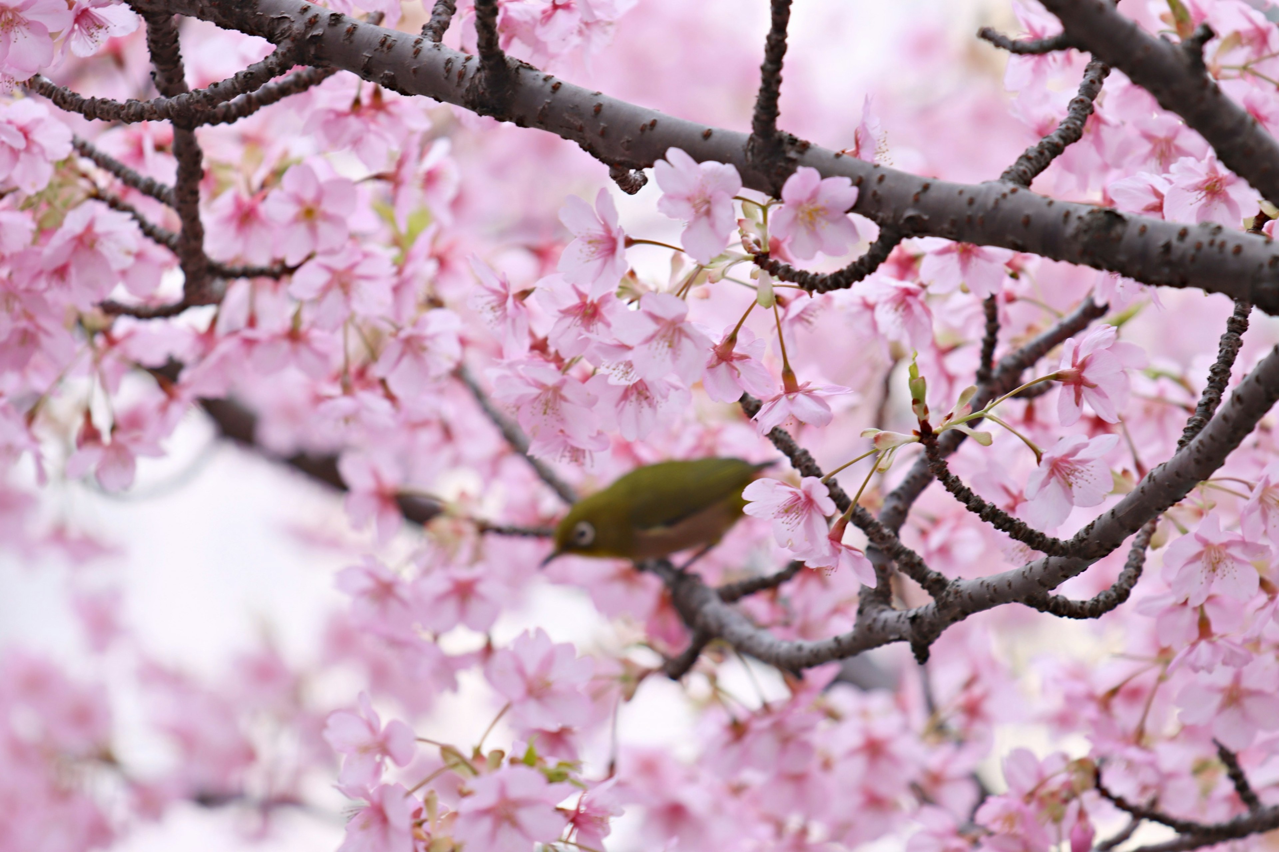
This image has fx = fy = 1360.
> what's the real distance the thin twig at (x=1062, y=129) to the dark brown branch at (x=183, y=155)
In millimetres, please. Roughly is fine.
~423 mm
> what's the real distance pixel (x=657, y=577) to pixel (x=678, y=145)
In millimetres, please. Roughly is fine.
~442 mm
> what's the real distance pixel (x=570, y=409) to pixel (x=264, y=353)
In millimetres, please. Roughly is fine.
~261 mm
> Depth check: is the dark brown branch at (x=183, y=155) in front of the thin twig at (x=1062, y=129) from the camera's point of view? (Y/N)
N
